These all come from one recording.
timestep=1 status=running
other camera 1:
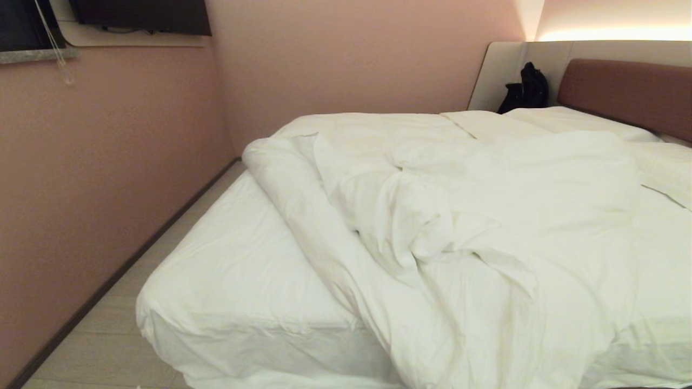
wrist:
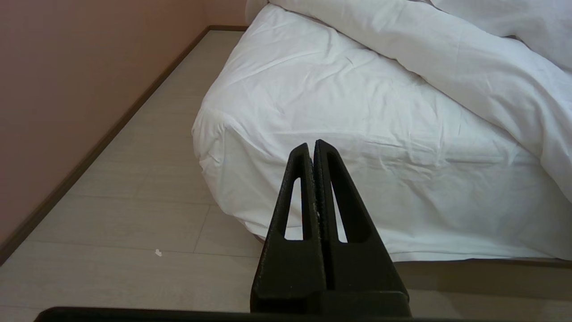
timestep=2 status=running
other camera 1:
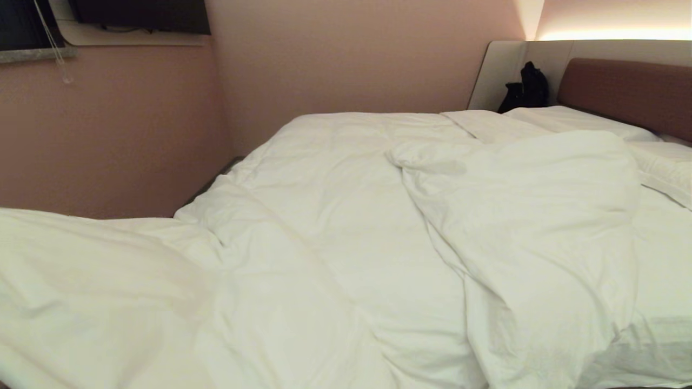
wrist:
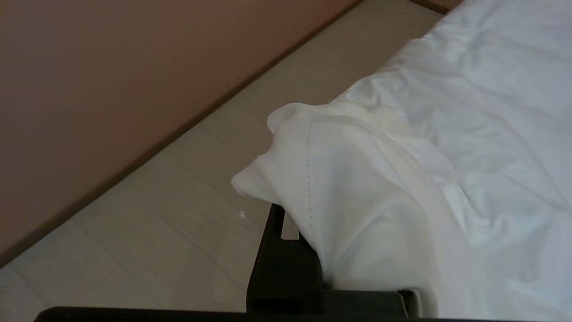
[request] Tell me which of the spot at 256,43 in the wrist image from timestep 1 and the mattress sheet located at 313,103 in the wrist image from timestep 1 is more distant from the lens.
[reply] The spot at 256,43 in the wrist image from timestep 1.
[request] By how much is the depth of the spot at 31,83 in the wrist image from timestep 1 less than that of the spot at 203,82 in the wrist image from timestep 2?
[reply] 9.9 inches.
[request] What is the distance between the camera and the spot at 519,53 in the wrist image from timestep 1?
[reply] 16.6 inches.
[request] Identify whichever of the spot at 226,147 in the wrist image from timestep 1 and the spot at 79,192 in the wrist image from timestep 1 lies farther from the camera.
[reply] The spot at 79,192 in the wrist image from timestep 1.
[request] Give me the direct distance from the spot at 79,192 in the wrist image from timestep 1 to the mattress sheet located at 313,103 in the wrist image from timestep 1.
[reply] 40.5 inches.
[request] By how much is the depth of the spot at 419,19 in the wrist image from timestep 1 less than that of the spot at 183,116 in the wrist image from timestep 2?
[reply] 26.0 inches.
